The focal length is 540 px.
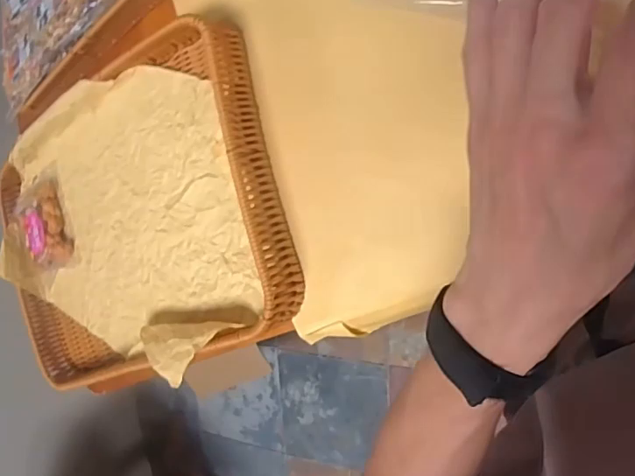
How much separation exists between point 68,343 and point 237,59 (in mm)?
362

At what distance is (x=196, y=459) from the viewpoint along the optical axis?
1.52 meters

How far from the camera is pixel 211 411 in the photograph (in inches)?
57.75

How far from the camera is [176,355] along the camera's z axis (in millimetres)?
398

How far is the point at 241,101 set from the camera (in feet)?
1.29

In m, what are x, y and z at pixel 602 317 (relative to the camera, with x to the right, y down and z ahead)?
(0.255, 0.071, 0.433)

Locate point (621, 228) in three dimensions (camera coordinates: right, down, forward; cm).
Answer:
(11.3, -0.5, 17.9)

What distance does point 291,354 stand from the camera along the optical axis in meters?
1.30

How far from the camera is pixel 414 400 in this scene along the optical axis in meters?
0.28

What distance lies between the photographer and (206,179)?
0.42m

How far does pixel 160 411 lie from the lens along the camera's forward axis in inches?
60.48

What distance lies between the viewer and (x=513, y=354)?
22.4 centimetres

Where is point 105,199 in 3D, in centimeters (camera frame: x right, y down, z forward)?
(-20.3, -3.9, 48.0)
